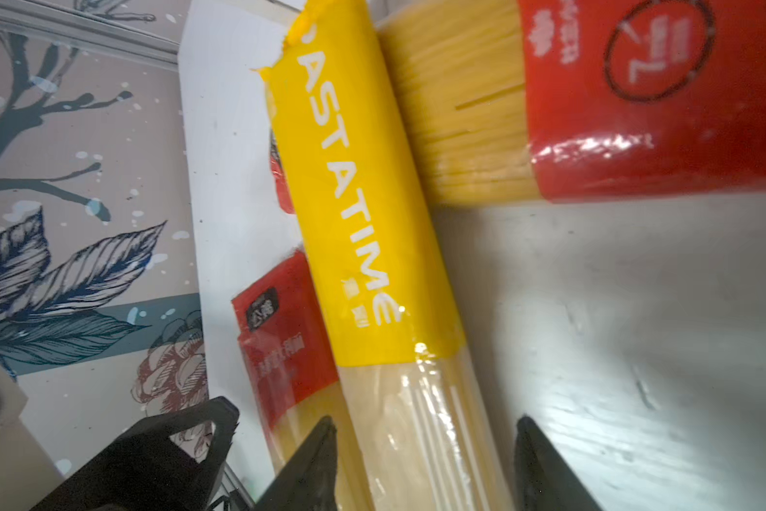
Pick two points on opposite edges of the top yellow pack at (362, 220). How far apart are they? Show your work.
Physical span: about 14.9 cm
Edges: (301, 13), (404, 362)
Span in pixels = sqrt((404 - 301)^2 + (362 - 13)^2) = 364 px
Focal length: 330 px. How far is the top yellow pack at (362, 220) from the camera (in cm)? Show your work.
Depth = focal length * physical span / span in pixels = 330 * 14.9 / 364 = 13.5 cm
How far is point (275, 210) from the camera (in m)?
0.322
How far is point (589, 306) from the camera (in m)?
0.115
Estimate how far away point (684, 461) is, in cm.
9.8
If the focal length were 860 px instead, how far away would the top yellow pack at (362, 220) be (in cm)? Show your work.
Depth = focal length * physical span / span in pixels = 860 * 14.9 / 364 = 35.2 cm
